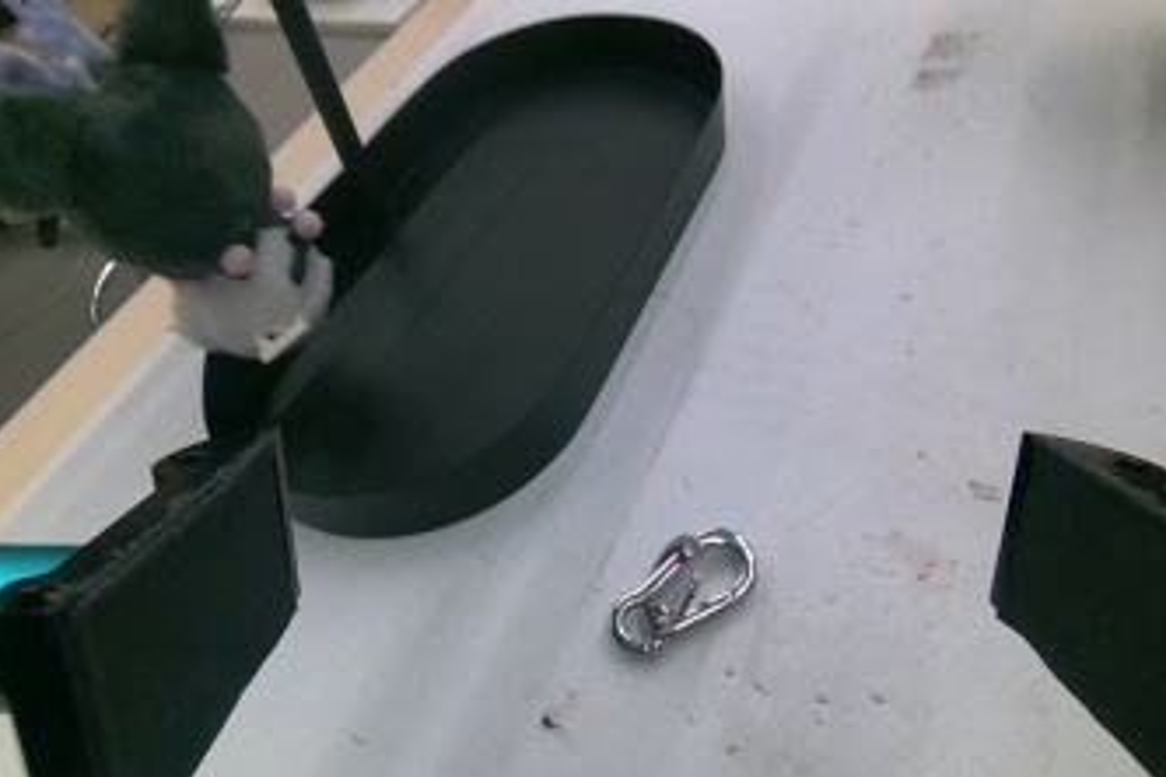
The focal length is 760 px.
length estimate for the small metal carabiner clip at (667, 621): 4.9cm.
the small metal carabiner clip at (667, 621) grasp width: 2.0cm.
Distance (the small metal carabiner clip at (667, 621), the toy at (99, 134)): 20.6cm.
